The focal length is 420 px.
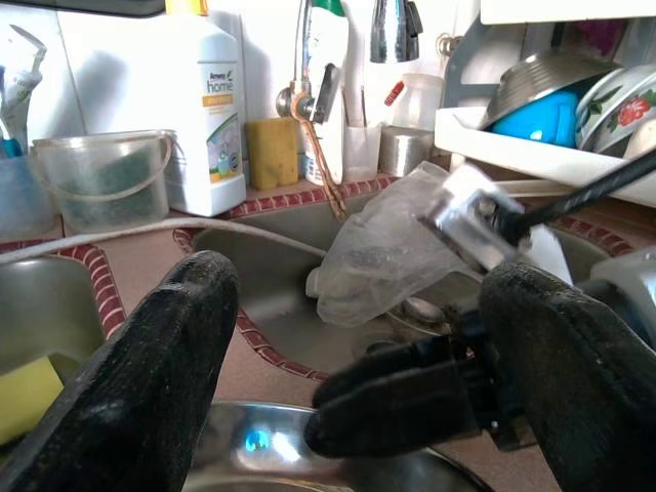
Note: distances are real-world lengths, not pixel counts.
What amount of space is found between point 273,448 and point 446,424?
8.4cm

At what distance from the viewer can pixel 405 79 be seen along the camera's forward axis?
63.1 cm

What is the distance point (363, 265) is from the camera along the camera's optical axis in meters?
0.496

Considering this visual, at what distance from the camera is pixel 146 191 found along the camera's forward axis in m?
0.397

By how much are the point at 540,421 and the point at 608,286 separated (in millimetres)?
102

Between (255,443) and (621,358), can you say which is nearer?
(621,358)

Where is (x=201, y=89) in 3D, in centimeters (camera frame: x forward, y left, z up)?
(40.1, 12.5, 15.0)

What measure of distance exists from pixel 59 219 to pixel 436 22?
0.600 meters

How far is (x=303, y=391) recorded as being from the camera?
219mm

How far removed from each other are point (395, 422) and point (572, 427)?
0.277 ft

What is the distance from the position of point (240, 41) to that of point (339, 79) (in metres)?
0.128

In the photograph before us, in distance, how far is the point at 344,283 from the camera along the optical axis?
19.54 inches

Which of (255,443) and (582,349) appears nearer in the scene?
(582,349)

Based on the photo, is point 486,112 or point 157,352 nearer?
point 157,352

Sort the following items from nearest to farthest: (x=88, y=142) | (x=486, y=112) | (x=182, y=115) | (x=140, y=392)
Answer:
(x=140, y=392) → (x=88, y=142) → (x=182, y=115) → (x=486, y=112)

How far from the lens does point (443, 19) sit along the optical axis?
66.0 centimetres

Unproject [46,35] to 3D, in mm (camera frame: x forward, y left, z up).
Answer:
(401, 276, 203)

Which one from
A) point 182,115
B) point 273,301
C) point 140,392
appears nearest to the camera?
point 140,392

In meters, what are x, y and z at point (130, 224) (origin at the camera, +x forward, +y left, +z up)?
(0.398, 0.192, 0.018)

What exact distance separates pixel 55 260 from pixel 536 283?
422 mm

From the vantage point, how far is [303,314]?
1.835ft

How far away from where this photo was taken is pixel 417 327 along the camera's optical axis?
514 millimetres

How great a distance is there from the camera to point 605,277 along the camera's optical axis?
0.521 feet
